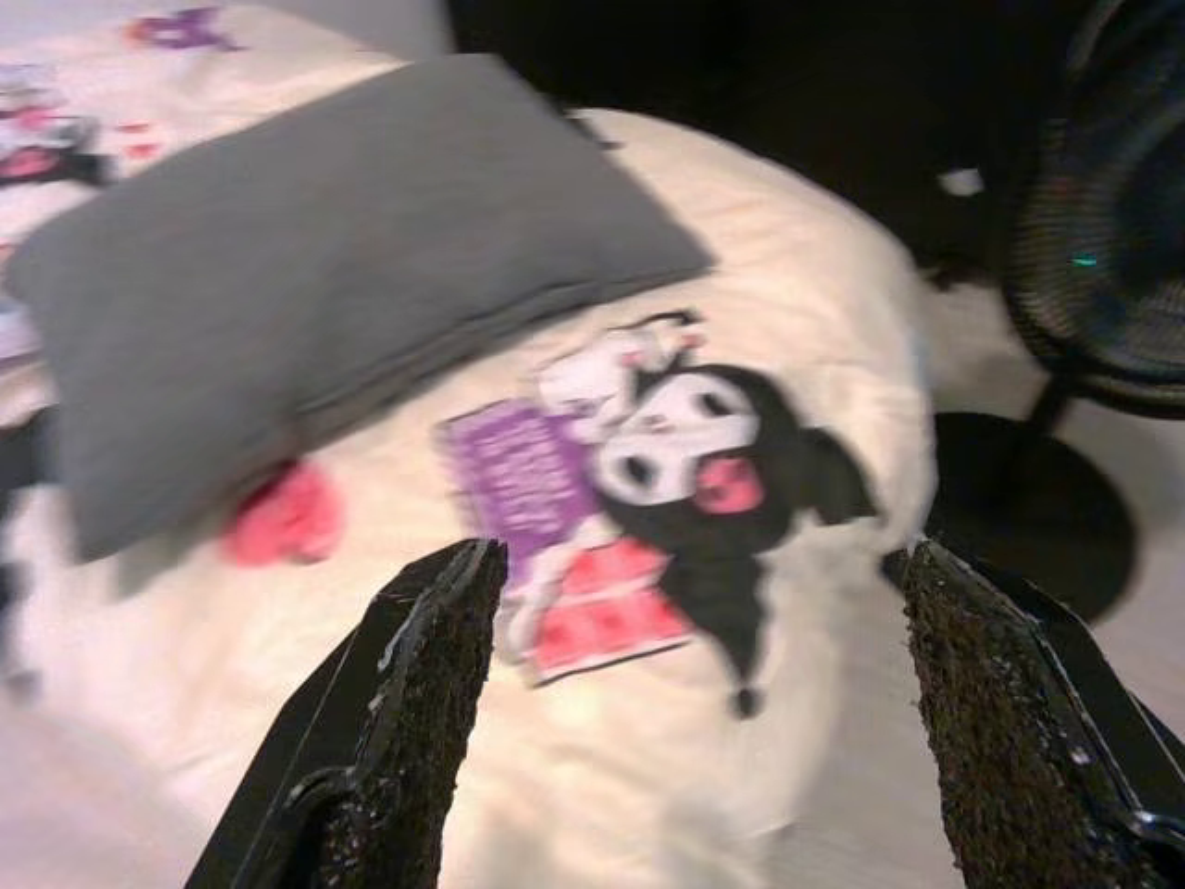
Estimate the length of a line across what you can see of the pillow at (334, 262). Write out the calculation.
Real span ≈ 35.9 cm
Opposite edges: (59, 395), (590, 140)
Span in the image = √((590 - 59)² + (395 - 140)²) = 589 px
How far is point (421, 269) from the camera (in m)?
0.434
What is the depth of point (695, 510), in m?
0.412
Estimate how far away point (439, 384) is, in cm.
46.6
